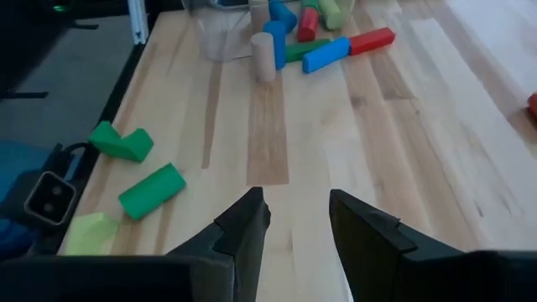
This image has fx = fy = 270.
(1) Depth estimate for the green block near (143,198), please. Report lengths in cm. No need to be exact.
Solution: 27 cm
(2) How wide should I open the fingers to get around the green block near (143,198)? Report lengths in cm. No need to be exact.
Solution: 3 cm
